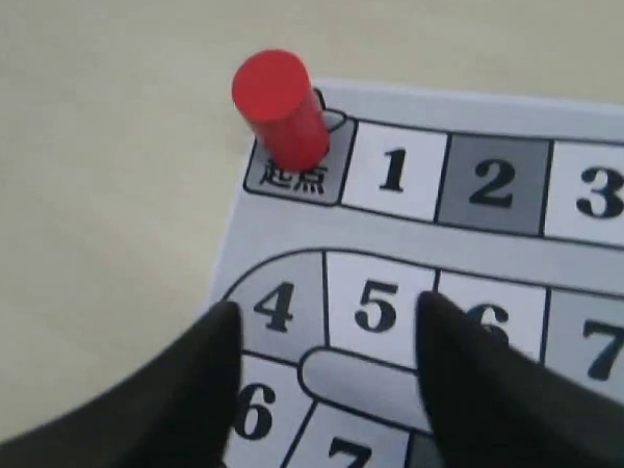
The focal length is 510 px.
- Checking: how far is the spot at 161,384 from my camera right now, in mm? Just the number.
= 80
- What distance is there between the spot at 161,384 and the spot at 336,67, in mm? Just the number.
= 230
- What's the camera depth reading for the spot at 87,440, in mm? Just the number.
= 63
